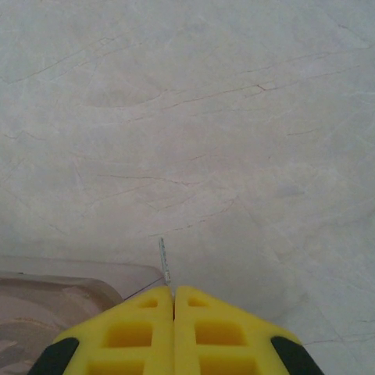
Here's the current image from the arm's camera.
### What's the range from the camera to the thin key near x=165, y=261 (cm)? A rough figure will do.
17

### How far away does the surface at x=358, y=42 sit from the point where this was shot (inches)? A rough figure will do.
7

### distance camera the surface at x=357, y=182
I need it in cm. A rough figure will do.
16

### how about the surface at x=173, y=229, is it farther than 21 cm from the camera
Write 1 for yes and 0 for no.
0

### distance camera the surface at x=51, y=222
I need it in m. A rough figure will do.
0.18

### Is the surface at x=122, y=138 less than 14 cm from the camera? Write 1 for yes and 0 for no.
0

